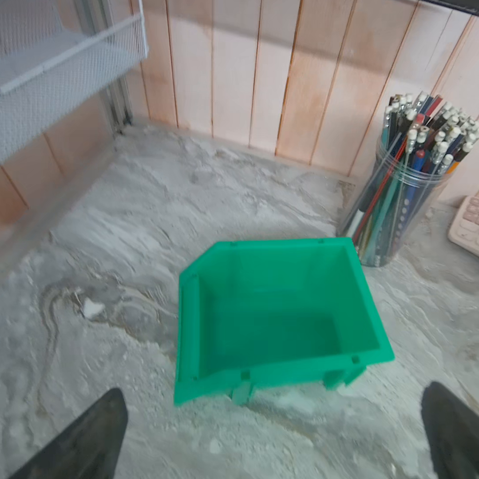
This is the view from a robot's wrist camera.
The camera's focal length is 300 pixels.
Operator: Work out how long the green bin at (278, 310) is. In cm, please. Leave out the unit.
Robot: 18.4
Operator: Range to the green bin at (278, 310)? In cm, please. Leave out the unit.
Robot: 34.1
